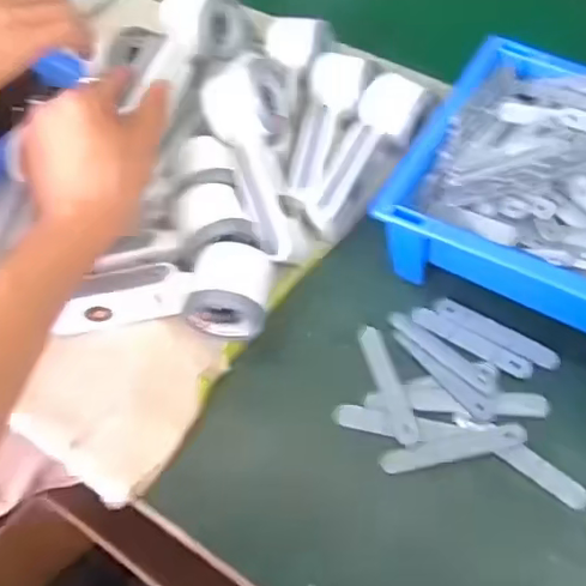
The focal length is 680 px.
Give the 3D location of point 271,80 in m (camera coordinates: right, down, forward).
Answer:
(-0.018, -0.177, 0.553)

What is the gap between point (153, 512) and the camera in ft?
1.570

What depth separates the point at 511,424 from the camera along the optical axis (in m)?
0.458

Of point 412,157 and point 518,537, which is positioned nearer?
point 518,537

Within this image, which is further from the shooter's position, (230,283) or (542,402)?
(230,283)

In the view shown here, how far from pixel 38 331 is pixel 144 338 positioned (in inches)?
4.25

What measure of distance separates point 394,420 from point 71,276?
0.226 metres

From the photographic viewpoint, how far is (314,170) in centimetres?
55.4

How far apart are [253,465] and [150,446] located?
0.071 meters

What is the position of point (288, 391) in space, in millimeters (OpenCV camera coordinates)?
(-1, 67, 503)

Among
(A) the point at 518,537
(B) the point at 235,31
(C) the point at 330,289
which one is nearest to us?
(A) the point at 518,537

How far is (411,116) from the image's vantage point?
565mm

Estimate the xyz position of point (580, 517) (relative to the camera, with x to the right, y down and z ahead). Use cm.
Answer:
(18.1, 14.0, 42.8)

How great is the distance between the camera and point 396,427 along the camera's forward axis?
1.528 ft

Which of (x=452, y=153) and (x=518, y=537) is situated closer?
(x=518, y=537)

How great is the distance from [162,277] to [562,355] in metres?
0.293

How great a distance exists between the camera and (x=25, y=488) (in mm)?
695

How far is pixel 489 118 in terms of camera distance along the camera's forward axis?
0.488 metres

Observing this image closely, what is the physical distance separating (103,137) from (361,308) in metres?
0.219

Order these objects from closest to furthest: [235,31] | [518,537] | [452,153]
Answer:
[518,537] < [452,153] < [235,31]

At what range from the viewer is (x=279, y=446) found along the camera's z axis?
19.20 inches

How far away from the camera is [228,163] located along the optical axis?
55.5 cm

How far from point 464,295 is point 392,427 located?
0.116 meters
